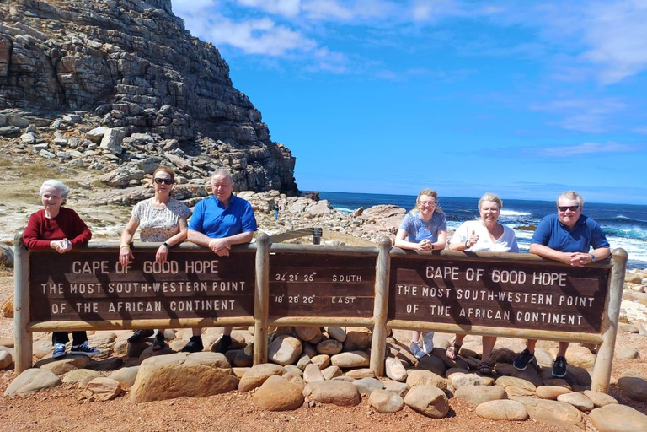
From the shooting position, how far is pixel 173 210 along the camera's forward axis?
480 centimetres

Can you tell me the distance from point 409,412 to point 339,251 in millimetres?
1798

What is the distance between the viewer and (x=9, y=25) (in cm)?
4497

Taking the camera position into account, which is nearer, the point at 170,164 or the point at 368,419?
the point at 368,419

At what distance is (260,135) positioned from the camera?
250 feet

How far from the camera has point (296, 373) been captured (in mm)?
4539

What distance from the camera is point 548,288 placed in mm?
4539

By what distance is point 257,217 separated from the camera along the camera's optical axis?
26250 mm

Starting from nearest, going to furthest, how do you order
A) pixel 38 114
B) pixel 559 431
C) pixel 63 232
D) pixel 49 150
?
pixel 559 431, pixel 63 232, pixel 49 150, pixel 38 114

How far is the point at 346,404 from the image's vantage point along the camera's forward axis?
13.4 feet

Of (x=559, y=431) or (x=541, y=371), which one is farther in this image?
(x=541, y=371)

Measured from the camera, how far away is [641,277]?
59.3ft

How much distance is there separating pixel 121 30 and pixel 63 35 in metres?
11.3

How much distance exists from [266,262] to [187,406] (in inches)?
64.3

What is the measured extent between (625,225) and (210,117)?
7324 centimetres

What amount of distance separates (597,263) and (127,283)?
17.2ft

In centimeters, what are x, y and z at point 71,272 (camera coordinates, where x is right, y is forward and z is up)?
(-280, 448, -62)

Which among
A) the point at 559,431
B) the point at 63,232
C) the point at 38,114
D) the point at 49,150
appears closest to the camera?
the point at 559,431

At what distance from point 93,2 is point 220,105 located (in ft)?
74.0

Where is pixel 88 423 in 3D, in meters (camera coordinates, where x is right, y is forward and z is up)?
(-2.16, 3.70, -1.90)

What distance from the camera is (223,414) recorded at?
12.7ft

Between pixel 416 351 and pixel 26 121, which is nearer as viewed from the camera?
pixel 416 351

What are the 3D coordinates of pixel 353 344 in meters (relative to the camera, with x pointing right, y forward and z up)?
(0.38, 5.17, -1.65)
